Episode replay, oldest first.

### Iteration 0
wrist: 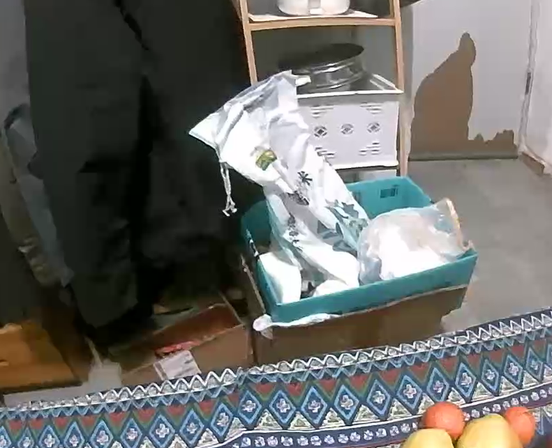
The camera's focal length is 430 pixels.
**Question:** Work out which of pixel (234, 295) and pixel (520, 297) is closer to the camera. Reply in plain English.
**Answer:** Of pixel (234, 295) and pixel (520, 297), the lower depth value goes to pixel (234, 295).

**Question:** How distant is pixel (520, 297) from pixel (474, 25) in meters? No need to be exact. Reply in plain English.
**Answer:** The distance of pixel (474, 25) from pixel (520, 297) is about 1.12 m.

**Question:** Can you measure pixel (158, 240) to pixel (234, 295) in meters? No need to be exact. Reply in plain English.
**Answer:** The straight-line distance between pixel (158, 240) and pixel (234, 295) is 0.25 m.

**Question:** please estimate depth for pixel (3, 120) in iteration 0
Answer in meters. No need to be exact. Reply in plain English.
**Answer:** Pixel (3, 120) in iteration 0 sits 0.49 m from the camera.


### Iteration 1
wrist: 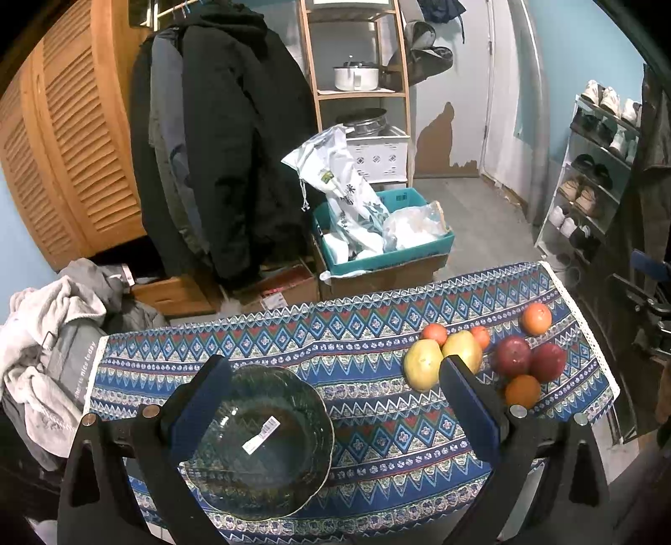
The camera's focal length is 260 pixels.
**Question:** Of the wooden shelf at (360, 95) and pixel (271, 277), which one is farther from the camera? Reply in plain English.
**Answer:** Of pixel (271, 277) and the wooden shelf at (360, 95), the more distant from the viewpoint is pixel (271, 277).

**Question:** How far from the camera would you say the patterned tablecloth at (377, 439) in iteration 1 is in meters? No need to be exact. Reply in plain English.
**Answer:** The distance from the camera to the patterned tablecloth at (377, 439) in iteration 1 is 0.31 m.

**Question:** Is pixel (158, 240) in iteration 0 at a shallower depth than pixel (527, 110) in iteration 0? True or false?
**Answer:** true

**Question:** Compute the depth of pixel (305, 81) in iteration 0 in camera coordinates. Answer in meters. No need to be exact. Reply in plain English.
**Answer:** The image puts pixel (305, 81) in iteration 0 at a depth of 0.86 m.

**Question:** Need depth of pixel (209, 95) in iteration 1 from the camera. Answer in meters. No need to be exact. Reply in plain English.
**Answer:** From where the picture was taken, pixel (209, 95) in iteration 1 is about 0.39 m away.

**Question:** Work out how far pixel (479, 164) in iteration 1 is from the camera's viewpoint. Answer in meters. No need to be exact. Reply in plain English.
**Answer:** Pixel (479, 164) in iteration 1 appears at a camera distance of 1.59 m.

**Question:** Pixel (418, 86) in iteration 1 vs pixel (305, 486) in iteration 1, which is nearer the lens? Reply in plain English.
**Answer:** Comparing how far pixel (418, 86) in iteration 1 and pixel (305, 486) in iteration 1 are from the camera, the nearer is pixel (305, 486) in iteration 1.

